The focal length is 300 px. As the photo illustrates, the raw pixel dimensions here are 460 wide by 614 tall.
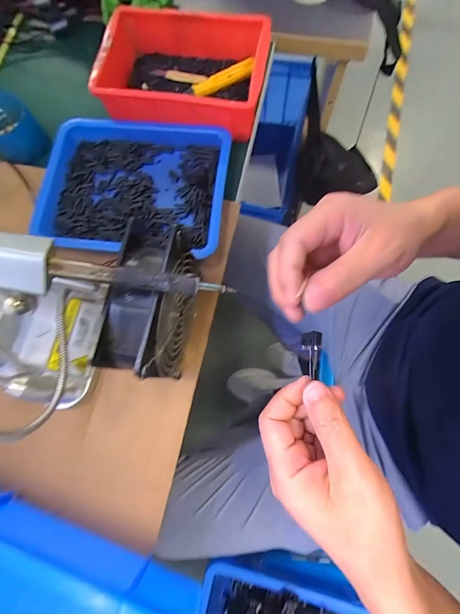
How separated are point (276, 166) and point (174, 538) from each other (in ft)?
3.71

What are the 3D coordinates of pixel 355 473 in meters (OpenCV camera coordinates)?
(0.078, 0.103, 0.186)

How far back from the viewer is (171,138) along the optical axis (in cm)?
37.5

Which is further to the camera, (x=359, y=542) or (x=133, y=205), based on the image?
(x=133, y=205)

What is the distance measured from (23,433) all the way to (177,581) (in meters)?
0.18

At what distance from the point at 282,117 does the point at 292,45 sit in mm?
819

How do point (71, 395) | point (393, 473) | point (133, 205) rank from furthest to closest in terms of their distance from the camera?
point (393, 473), point (133, 205), point (71, 395)

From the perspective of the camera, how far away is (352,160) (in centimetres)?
64.6

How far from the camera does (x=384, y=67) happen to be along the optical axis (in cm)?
51.4

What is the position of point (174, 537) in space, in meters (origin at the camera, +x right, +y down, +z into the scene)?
(-0.075, 0.309, 0.403)

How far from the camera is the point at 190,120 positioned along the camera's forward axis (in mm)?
360

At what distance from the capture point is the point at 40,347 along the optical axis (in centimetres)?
31.8

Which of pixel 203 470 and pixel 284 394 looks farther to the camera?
pixel 203 470

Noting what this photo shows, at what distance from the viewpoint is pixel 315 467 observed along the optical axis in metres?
0.20

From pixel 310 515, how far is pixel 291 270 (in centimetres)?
15.5

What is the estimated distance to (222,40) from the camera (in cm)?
38.6

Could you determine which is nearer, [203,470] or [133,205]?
[133,205]

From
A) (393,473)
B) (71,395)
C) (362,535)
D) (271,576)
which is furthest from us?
(271,576)

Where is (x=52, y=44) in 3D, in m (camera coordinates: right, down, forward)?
(-0.264, -0.389, 0.446)

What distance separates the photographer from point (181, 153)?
38.1 cm

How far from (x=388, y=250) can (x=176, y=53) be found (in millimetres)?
413

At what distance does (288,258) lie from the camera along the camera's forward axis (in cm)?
20.5

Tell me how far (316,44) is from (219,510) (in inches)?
26.43
